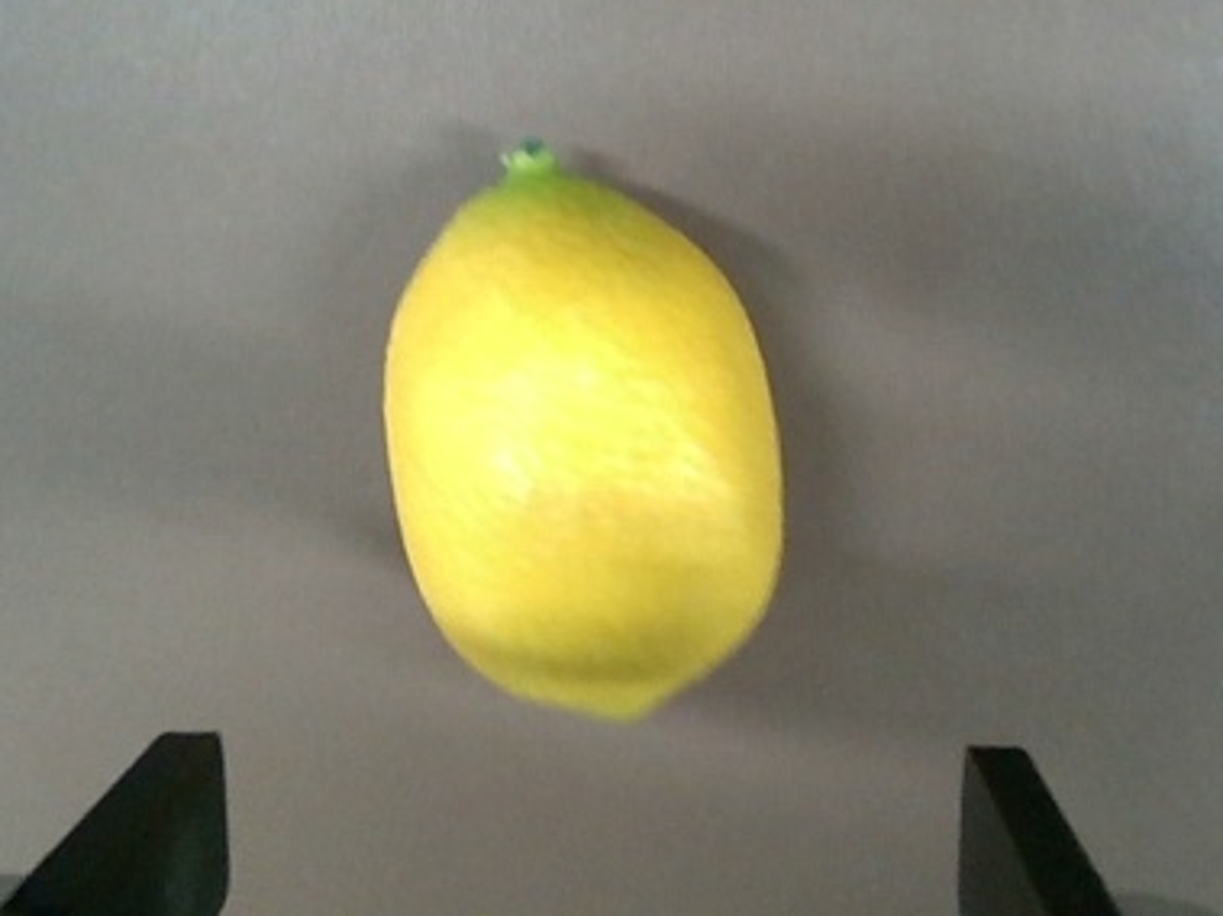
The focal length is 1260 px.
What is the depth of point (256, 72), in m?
0.224
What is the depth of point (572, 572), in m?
0.181
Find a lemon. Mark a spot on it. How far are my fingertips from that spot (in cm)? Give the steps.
Where the fingertips would meet: pixel (596, 805), depth ~ 16.4 cm
Lemon: pixel (582, 440), depth ~ 17.6 cm
Ahead = object depth - fingertip depth = 17.6 - 16.4 = 1.2 cm
Right of the fingertips ~ -0.3 cm
Down from the fingertips ~ -4.7 cm
Straight-line distance = sqrt(ahead**2 + right**2 + down**2) = sqrt(1.2**2 + (-0.3)**2 + (-4.7)**2) = 4.9 cm
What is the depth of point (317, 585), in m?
0.247
